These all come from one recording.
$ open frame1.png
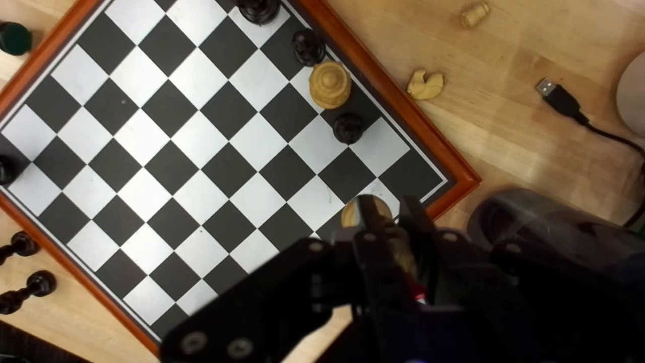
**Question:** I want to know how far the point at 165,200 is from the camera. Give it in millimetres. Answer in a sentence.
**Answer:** The range from the camera to the point at 165,200 is 361 millimeters.

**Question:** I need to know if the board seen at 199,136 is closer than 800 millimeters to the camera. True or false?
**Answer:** True.

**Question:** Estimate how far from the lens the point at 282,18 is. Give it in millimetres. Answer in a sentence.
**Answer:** In camera coordinates, the point at 282,18 has a depth of 324 millimeters.

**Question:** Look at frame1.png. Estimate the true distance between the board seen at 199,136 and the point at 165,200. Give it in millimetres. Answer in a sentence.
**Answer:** Going straight from the board seen at 199,136 to the point at 165,200 covers 73 millimeters.

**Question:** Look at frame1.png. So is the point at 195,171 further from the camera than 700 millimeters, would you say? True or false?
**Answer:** False.

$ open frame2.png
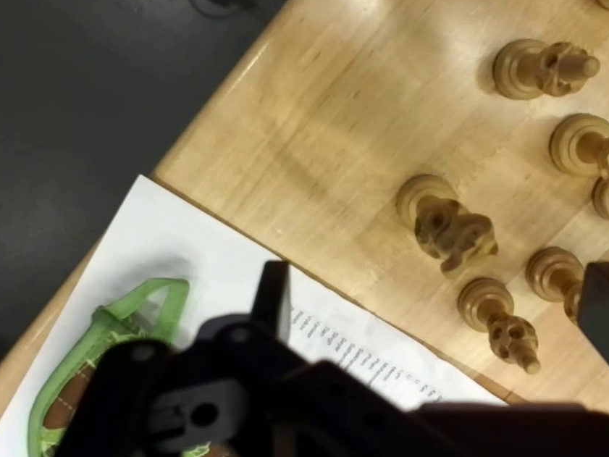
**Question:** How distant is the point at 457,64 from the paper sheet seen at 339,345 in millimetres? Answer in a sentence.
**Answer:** The distance from the paper sheet seen at 339,345 to the point at 457,64 is 158 millimeters.

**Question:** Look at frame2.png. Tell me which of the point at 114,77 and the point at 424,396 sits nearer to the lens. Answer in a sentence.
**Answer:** Looking at the point at 114,77 and the point at 424,396, the camera sits closer to the point at 424,396.

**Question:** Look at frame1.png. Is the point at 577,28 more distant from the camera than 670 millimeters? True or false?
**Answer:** False.

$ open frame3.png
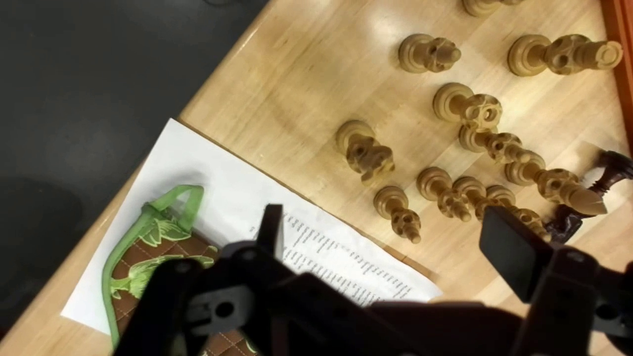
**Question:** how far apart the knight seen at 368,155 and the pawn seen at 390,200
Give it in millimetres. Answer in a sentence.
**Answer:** The straight-line distance between the knight seen at 368,155 and the pawn seen at 390,200 is 79 millimeters.

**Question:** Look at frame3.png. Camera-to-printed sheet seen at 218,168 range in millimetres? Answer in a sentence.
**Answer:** Looking through the camera, the printed sheet seen at 218,168 is about 294 millimeters away.

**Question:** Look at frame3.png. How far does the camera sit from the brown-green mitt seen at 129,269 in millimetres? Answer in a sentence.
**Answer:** The depth at the brown-green mitt seen at 129,269 is 289 millimeters.

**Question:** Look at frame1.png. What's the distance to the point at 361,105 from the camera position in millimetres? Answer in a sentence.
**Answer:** By my estimate, the point at 361,105 is 334 millimeters from the camera.

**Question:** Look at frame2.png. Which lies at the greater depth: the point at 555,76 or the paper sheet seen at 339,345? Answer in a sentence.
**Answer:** Seen from the camera, of the point at 555,76 and the paper sheet seen at 339,345 the further one is the paper sheet seen at 339,345.

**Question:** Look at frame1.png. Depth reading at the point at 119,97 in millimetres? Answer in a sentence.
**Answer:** Looking through the camera, the point at 119,97 is about 344 millimeters away.

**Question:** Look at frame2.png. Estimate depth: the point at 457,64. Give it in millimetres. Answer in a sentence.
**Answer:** The estimated depth of the point at 457,64 from the camera is 249 millimeters.

